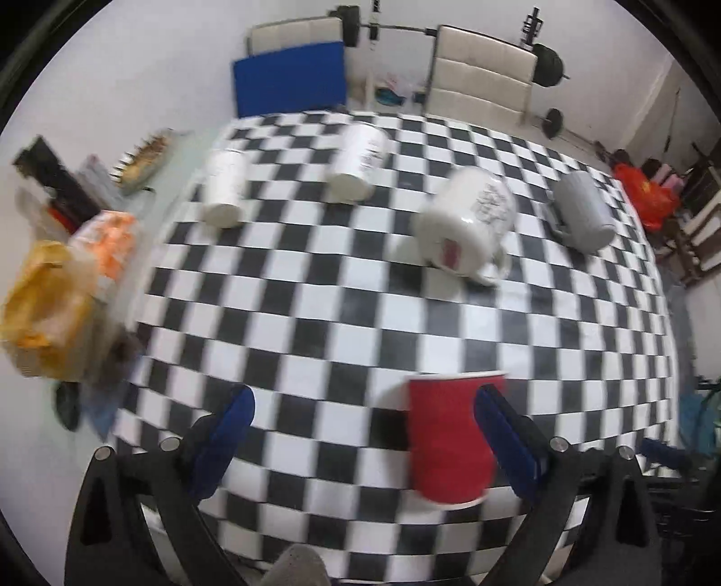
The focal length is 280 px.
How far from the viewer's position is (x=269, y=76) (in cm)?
73.3

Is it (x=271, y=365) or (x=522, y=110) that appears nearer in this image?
(x=271, y=365)

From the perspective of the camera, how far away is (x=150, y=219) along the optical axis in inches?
13.42

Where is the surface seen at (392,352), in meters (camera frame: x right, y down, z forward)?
(0.029, 0.046, 0.268)

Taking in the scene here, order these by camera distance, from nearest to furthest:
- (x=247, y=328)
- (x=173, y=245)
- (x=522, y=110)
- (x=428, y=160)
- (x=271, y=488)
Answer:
(x=271, y=488) → (x=247, y=328) → (x=173, y=245) → (x=428, y=160) → (x=522, y=110)

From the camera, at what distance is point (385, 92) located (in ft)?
5.211

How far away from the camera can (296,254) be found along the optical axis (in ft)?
1.009

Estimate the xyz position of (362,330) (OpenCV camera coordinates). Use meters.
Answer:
(0.000, 0.025, 0.276)

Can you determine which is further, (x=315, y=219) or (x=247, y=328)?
(x=315, y=219)

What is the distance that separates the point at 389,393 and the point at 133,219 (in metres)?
0.421

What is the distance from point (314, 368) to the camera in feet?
0.859

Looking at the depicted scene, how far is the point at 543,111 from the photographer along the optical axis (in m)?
1.552

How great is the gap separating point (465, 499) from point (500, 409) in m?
0.159

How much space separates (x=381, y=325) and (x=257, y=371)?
0.134 meters

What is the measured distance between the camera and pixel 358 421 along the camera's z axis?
0.243 m

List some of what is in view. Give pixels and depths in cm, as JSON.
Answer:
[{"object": "red cup", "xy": [448, 439], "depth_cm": 19.5}, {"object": "checkered worktop", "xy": [316, 289], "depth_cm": 29.2}]

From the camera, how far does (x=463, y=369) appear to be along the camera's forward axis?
10.26 inches
